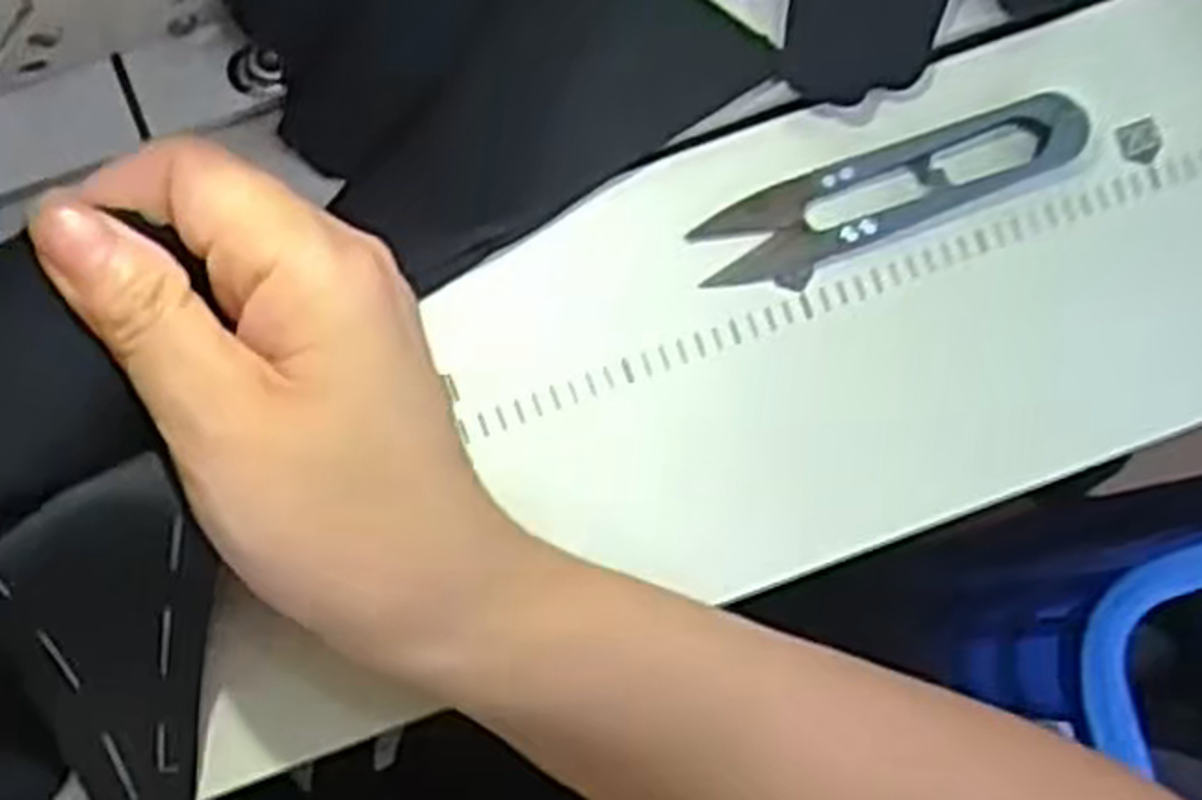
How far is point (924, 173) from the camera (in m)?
0.330
